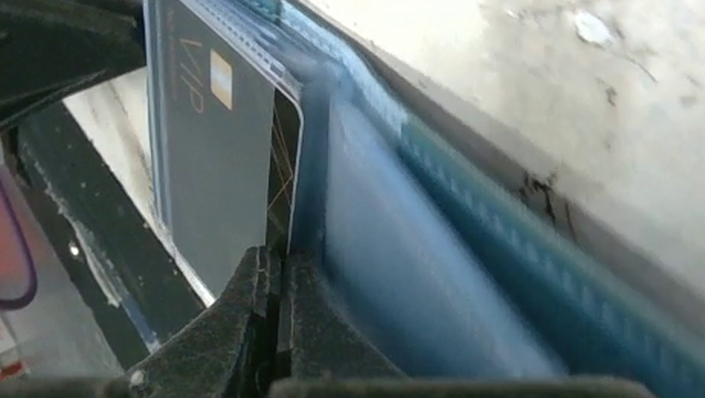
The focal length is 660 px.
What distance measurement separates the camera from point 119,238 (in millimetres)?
279

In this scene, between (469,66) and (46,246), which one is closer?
(469,66)

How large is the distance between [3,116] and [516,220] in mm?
152

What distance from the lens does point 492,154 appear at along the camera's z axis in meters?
0.105

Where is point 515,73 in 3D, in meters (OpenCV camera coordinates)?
(0.023, -0.018, 0.096)

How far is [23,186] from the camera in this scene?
1.290 ft

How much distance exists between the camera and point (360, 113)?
119mm

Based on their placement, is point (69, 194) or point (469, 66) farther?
point (69, 194)

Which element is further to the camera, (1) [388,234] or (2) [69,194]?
(2) [69,194]

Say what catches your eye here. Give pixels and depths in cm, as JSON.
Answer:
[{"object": "light blue inner panel", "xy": [423, 250], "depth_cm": 10.9}]

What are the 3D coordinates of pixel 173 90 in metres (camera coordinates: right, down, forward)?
(-0.046, -0.028, 0.166)

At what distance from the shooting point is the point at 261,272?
12.2 centimetres

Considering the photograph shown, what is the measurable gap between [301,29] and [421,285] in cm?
5.5

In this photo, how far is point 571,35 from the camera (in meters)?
0.087

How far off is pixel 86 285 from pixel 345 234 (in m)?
0.261

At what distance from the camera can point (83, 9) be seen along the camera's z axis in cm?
16.7

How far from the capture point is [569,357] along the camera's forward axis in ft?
0.309

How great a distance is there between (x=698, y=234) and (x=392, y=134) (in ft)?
0.161
